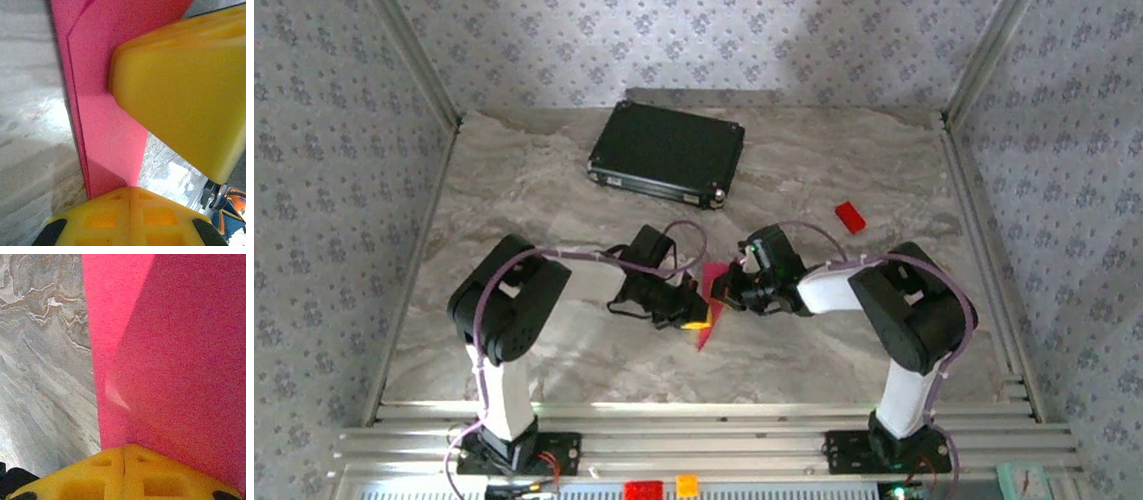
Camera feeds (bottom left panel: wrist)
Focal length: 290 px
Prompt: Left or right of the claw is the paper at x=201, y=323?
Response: right

